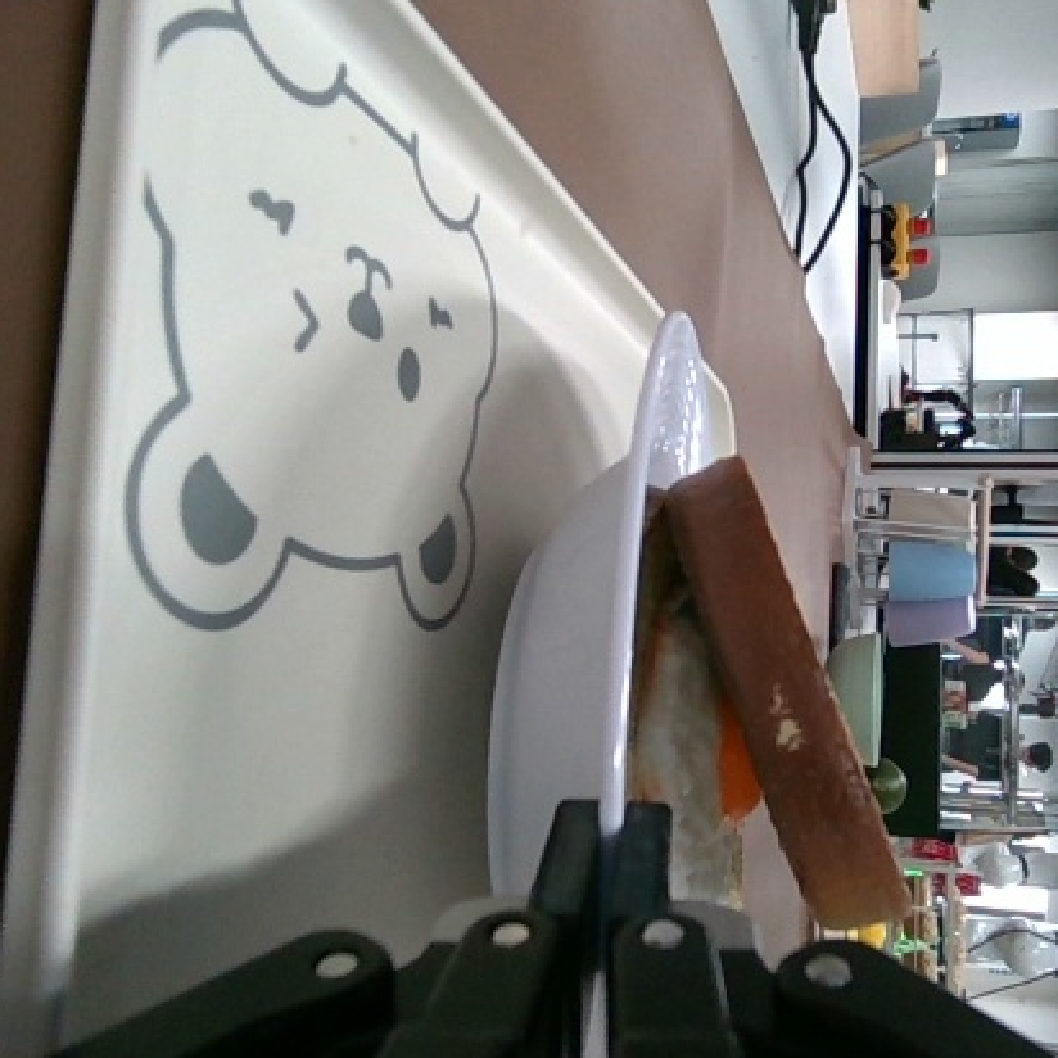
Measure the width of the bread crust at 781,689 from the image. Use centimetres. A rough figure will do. roughly 2 cm
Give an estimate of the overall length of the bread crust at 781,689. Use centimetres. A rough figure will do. roughly 9 cm
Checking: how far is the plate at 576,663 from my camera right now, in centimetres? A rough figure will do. roughly 16 cm
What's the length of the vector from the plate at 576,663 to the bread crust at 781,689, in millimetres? roughly 37 mm
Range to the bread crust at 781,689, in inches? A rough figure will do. roughly 7 in
